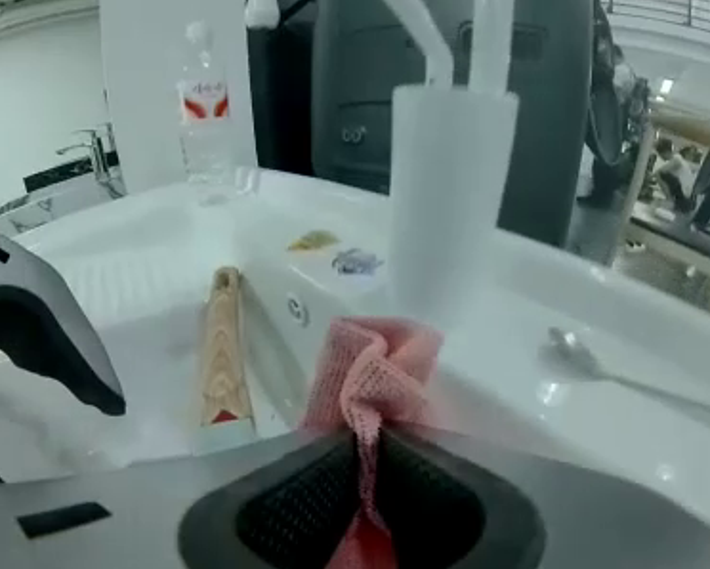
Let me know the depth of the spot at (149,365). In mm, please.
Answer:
I'd say 248 millimetres.
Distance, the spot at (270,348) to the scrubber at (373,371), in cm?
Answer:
20 centimetres
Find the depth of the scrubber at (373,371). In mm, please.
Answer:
Somewhere near 104 millimetres.
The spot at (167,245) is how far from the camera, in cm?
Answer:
Approximately 37 centimetres.
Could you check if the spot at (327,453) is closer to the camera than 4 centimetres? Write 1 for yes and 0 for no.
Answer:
0
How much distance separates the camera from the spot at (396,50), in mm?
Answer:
Around 405 millimetres.
